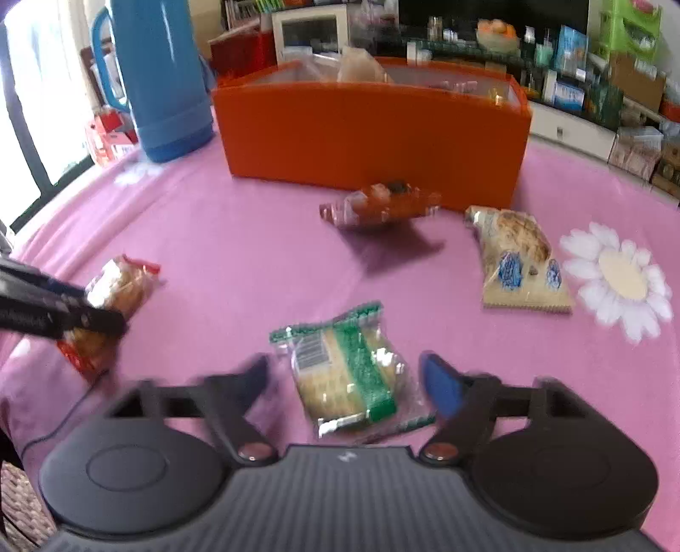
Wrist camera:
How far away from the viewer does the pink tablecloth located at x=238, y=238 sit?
Roughly 9.6 inches

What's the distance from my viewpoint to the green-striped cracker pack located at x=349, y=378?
Roughly 5.5 inches

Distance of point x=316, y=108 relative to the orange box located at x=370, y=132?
Roughly 1.9 inches

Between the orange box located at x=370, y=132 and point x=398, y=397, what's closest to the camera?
Point x=398, y=397

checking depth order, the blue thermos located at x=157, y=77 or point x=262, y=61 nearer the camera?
The blue thermos located at x=157, y=77

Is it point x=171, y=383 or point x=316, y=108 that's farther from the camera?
Point x=316, y=108

